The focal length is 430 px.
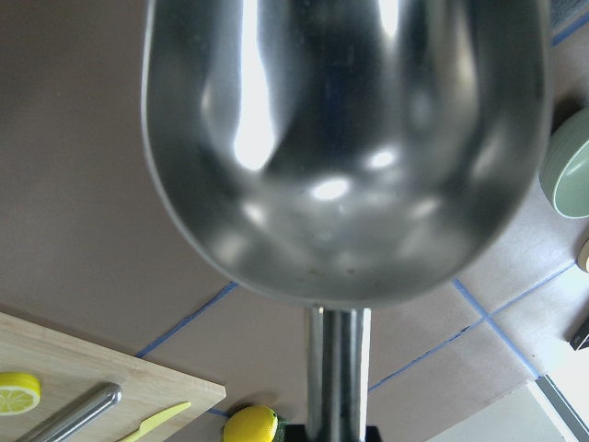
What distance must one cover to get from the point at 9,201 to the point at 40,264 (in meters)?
0.073

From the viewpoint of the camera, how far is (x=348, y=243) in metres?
0.120

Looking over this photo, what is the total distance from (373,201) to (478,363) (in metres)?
0.796

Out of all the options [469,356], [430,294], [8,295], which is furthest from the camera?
[469,356]

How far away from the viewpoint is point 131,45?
285 mm

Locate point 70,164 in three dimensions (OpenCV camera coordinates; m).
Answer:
(-0.174, -0.043, 0.328)

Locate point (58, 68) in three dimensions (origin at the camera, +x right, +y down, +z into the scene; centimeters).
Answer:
(-15.8, -10.0, 28.2)

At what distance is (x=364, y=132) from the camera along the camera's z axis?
126 mm

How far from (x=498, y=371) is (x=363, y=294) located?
0.886 metres

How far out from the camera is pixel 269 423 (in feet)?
2.067

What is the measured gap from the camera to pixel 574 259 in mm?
644

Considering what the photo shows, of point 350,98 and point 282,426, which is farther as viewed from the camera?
point 282,426

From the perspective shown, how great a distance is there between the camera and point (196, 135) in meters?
0.126

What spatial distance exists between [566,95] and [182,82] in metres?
0.427

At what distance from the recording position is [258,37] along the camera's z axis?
0.124 m

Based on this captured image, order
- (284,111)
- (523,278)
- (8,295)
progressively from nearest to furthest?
(284,111) → (8,295) → (523,278)

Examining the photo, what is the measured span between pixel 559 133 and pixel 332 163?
39.7 centimetres

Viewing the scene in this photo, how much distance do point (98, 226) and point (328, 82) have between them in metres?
0.311

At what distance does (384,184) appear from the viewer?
126mm

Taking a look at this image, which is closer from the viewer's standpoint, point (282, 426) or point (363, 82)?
point (363, 82)

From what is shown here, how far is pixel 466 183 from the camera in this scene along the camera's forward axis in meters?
0.132

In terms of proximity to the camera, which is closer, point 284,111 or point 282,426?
point 284,111

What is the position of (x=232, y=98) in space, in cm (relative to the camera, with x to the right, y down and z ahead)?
(-1.9, -3.5, 12.5)
